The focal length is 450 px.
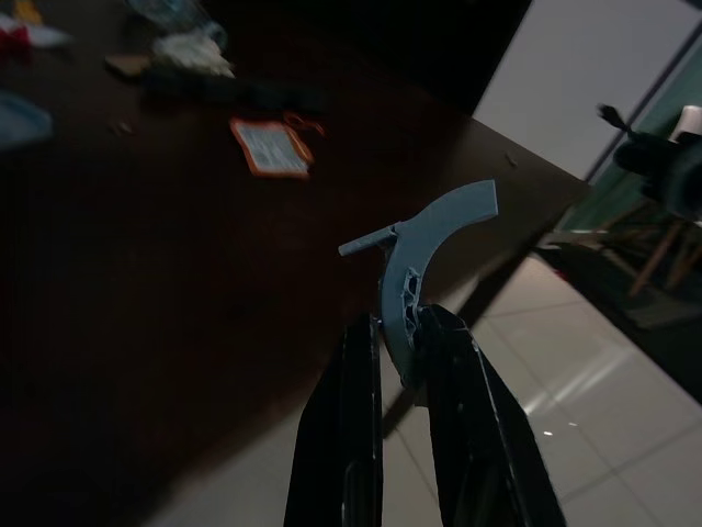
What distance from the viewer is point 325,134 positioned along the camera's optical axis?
473 millimetres

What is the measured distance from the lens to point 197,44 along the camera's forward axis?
1.571 ft

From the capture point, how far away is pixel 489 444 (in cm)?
6.8

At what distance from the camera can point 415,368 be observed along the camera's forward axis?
102mm

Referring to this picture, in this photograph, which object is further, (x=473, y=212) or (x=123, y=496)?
(x=123, y=496)

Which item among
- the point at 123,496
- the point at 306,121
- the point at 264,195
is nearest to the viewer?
the point at 123,496

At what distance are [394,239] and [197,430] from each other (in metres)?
0.131

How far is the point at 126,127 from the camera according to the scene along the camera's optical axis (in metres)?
0.353

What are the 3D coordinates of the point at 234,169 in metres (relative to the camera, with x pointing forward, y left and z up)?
(0.359, 0.098, 0.075)

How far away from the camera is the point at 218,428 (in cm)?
19.1

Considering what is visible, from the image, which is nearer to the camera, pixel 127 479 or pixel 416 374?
pixel 416 374

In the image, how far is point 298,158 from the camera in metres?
0.407

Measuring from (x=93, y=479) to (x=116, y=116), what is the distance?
30.0 centimetres

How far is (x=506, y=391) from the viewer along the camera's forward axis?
8.2cm

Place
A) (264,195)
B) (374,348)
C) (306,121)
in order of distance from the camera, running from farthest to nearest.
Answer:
(306,121) > (264,195) > (374,348)

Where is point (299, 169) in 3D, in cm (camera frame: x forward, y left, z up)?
(39.3, 4.9, 8.2)

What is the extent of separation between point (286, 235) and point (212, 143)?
0.421 feet

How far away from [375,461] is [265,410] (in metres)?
0.148

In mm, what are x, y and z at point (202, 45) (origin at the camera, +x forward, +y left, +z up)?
(480, 166, 235)

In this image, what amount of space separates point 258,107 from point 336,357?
423mm

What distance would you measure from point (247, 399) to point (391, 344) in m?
0.127

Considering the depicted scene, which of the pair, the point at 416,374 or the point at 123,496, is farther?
the point at 123,496

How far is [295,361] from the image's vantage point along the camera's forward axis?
0.233 meters
